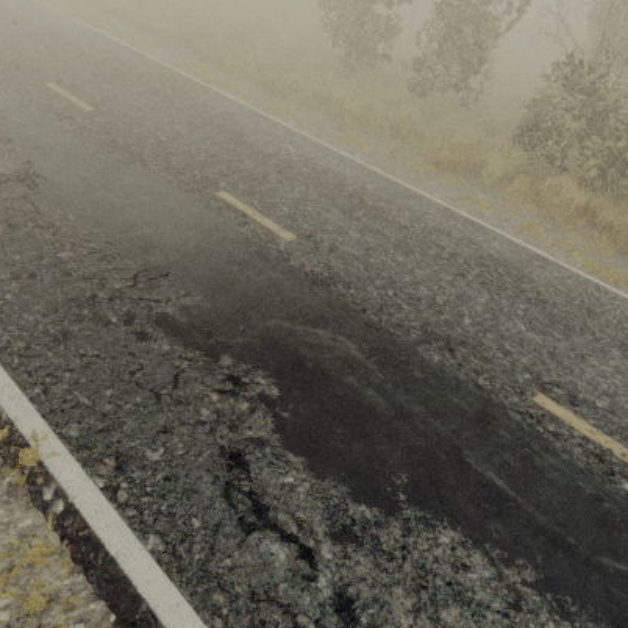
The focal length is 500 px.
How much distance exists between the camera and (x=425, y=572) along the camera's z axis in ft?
10.5

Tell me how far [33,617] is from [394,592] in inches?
84.3

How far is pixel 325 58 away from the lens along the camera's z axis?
1745cm

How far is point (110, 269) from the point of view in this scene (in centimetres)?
538

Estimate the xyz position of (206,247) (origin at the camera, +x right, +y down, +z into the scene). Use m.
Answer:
(-1.24, -0.76, 6.02)

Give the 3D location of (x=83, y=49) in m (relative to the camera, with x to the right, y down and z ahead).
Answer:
(-5.32, -6.11, 12.35)

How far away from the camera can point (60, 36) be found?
1287 centimetres

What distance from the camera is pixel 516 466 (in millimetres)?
4026

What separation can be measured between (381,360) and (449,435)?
1.02m

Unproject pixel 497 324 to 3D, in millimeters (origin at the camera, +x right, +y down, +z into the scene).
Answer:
(2158, 132, 5762)

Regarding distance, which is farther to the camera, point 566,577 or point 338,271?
point 338,271

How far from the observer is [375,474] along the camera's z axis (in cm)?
377

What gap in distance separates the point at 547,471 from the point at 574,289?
12.5ft

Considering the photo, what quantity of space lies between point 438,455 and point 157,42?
15.4 meters

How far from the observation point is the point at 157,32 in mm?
16391

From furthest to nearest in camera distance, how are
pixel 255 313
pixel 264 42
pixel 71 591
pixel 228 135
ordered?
pixel 264 42, pixel 228 135, pixel 255 313, pixel 71 591

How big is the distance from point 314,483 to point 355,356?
152cm

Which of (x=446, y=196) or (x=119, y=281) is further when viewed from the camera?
(x=446, y=196)

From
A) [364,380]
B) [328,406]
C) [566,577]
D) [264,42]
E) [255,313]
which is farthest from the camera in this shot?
[264,42]

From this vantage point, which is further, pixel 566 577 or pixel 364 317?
pixel 364 317

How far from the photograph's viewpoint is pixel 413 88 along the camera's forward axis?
1489 centimetres

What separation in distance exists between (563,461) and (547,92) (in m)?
9.87

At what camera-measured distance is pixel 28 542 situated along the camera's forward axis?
316 centimetres
